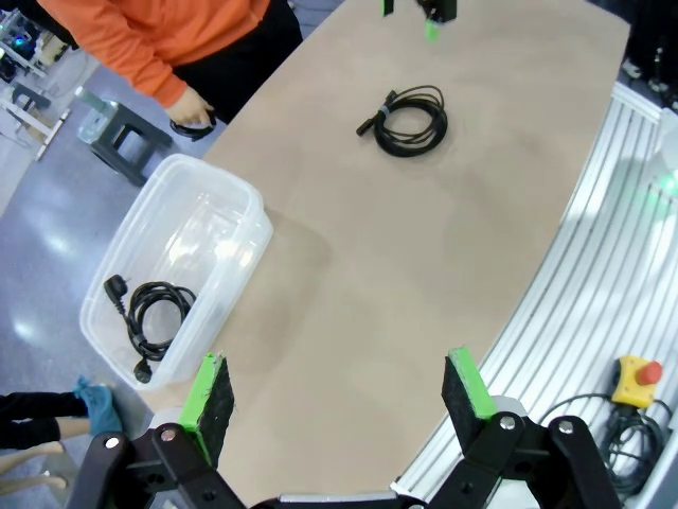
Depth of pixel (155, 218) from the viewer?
588 mm
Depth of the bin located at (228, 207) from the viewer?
627 mm
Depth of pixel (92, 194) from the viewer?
2035 mm
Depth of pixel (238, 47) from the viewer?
806 mm
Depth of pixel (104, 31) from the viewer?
539 mm
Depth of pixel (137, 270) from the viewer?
594 mm
